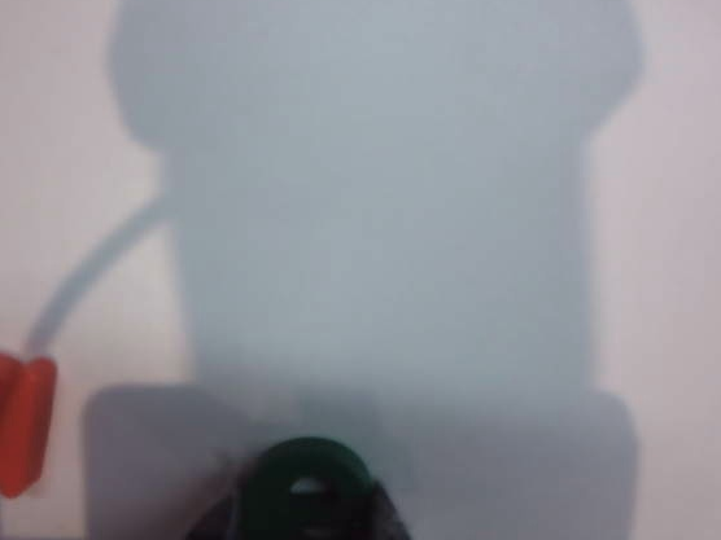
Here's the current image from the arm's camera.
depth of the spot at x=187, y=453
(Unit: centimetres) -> 10.0 centimetres.
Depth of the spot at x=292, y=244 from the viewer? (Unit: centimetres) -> The spot at x=292, y=244 sits about 9.5 centimetres away.
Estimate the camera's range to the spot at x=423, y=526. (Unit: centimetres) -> 10.2 centimetres.
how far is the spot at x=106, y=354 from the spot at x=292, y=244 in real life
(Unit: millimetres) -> Looks like 36 millimetres.
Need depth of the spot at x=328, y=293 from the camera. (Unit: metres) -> About 0.096 metres from the camera.
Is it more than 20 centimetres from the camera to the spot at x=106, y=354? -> No
